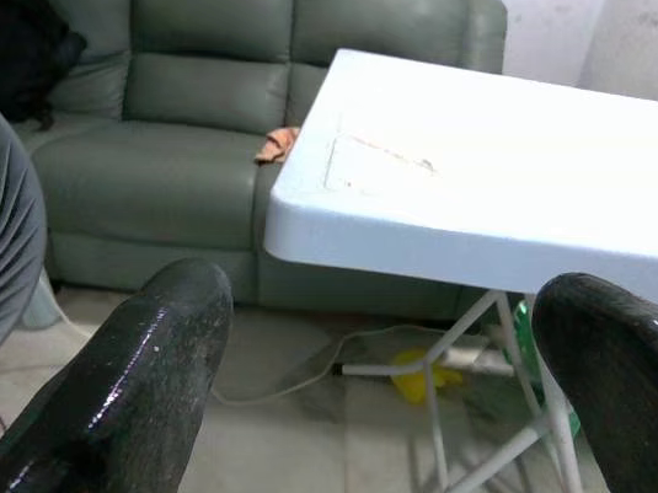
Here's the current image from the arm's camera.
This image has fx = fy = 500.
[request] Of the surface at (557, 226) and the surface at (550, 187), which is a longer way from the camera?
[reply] The surface at (550, 187).
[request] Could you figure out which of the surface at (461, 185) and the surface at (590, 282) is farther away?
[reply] The surface at (461, 185).
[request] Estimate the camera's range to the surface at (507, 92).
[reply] About 81.9 cm.
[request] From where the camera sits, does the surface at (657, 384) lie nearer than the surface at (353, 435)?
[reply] Yes.
